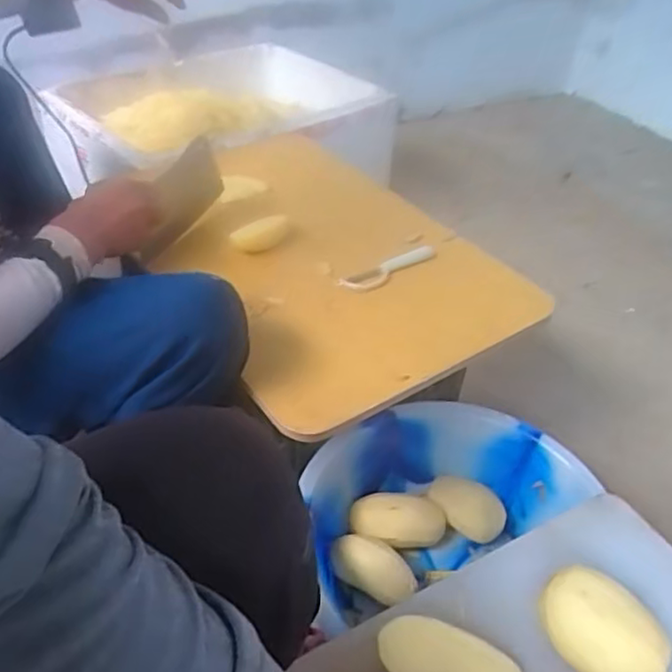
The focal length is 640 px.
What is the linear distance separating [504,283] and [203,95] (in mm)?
710

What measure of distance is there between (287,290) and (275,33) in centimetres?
101.6

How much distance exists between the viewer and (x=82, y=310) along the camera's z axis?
59.9cm

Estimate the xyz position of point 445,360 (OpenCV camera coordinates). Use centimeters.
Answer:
(12.4, 2.8, 72.3)

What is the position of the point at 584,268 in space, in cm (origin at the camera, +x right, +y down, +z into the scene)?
(53.6, -14.6, 137.9)

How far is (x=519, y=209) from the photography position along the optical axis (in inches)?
62.47

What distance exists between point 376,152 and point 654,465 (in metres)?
0.87

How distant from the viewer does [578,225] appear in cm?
152.1

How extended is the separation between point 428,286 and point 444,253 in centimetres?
7.3

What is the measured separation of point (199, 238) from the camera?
32.50 inches

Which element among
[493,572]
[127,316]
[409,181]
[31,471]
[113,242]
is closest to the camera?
[31,471]

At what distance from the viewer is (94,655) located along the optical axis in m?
0.24

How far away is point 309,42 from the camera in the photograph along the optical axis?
5.353 feet

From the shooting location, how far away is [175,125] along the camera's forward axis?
1.16 meters

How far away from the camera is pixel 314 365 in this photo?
2.204 feet

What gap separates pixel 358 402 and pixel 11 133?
0.73m

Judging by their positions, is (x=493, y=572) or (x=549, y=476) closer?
(x=493, y=572)

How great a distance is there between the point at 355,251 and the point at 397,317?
12.7 centimetres

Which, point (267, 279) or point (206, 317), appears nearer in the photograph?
point (206, 317)

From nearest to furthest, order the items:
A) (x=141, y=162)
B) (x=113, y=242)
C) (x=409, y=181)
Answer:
(x=113, y=242) → (x=141, y=162) → (x=409, y=181)

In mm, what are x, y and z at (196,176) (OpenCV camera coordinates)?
(-196, -224, 899)

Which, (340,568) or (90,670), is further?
(340,568)

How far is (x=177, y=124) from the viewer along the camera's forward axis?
1152 mm
